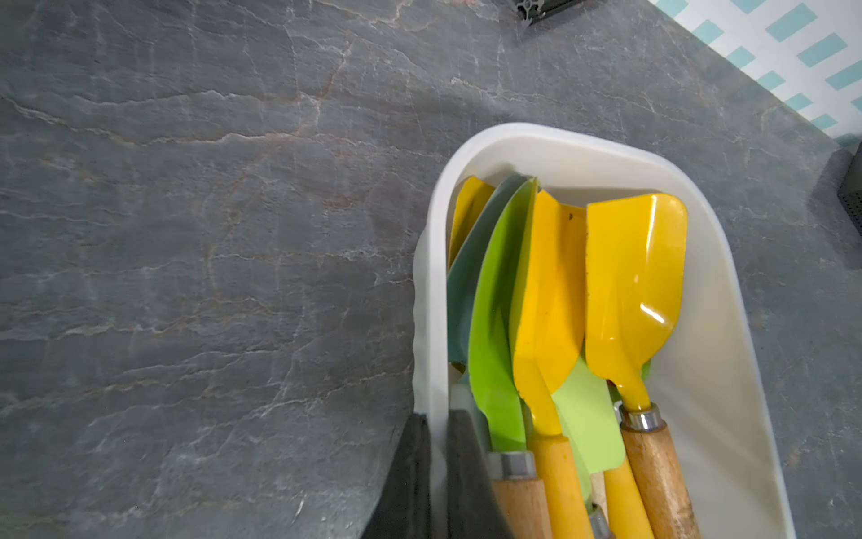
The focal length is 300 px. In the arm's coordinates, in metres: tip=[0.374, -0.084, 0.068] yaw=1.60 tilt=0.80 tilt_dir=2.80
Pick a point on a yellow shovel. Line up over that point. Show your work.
Yellow shovel: at (635, 229)
Going straight down, the gripper lands at: (390, 403)
Error right in the picture ~ 0.112 m
Error up in the picture ~ 0.080 m
Picture right, in the arm's axes = (cos(yaw), sin(yaw)) = (cos(1.60), sin(1.60)) = (-0.029, 1.000)
Picture up, in the arm's axes = (-sin(yaw), cos(yaw)) = (-1.000, -0.029)
Move = error right * picture right + error up * picture up = 0.112 * (-0.029, 1.000) + 0.080 * (-1.000, -0.029) = (-0.083, 0.110) m
New position = tip + move = (0.374, -0.084) + (-0.083, 0.110) = (0.291, 0.026) m
Distance to move = sqrt((-0.083)**2 + 0.110**2) = 0.138 m
Lined up to begin with (within 0.02 m)? 0.138 >= 0.02, so no
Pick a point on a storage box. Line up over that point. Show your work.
Storage box: at (705, 386)
Going straight down, the gripper lands at: (390, 403)
Error right in the picture ~ 0.169 m
Error up in the picture ~ 0.005 m
Picture right, in the arm's axes = (cos(yaw), sin(yaw)) = (cos(1.60), sin(1.60)) = (-0.029, 1.000)
Picture up, in the arm's axes = (-sin(yaw), cos(yaw)) = (-1.000, -0.029)
Move = error right * picture right + error up * picture up = 0.169 * (-0.029, 1.000) + 0.005 * (-1.000, -0.029) = (-0.010, 0.169) m
New position = tip + move = (0.374, -0.084) + (-0.010, 0.169) = (0.364, 0.085) m
Distance to move = sqrt((-0.010)**2 + 0.169**2) = 0.169 m
Lined up to begin with (within 0.02 m)? 0.169 >= 0.02, so no
